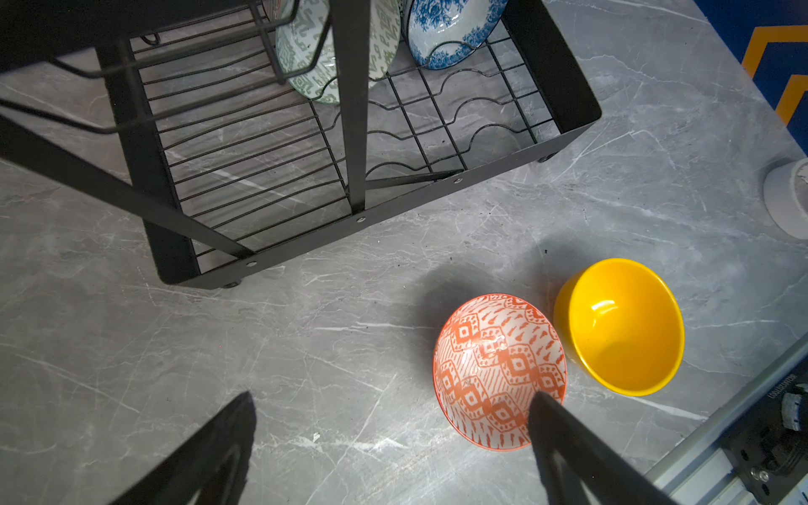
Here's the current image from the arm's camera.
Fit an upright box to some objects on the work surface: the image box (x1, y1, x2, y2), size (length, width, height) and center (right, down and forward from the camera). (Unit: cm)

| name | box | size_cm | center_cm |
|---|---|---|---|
| yellow bowl | [553, 258, 685, 396] | [11.2, 10.8, 5.9] | [19.2, 6.4, 28.6] |

